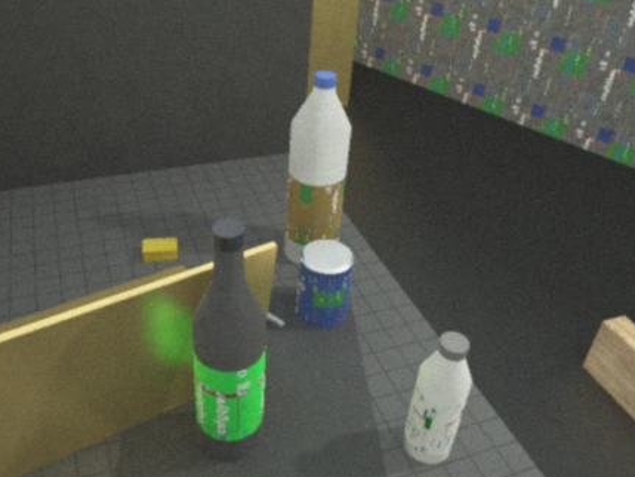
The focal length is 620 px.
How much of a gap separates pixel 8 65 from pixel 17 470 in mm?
665

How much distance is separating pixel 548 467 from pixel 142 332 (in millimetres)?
1433

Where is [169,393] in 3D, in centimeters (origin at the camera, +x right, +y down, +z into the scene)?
(-17.7, 18.4, 73.2)

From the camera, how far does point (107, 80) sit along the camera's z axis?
1.073 metres

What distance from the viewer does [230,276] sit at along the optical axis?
0.575 m

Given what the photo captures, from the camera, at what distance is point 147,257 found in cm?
98.0

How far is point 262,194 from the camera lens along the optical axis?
1.171 m

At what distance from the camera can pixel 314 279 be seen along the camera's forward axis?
83.8 centimetres

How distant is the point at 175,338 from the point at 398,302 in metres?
0.398

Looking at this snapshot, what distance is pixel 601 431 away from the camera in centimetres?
181.9

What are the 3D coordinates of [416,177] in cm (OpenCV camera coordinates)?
(46.2, -29.0, 291.3)

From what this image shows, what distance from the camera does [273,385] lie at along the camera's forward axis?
802mm

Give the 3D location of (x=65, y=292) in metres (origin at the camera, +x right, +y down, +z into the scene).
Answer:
(-0.380, 0.082, 0.911)

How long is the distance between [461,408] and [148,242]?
0.560 m

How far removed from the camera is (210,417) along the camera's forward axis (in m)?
0.666

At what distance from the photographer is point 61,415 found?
0.642m

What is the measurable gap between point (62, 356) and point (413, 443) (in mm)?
402
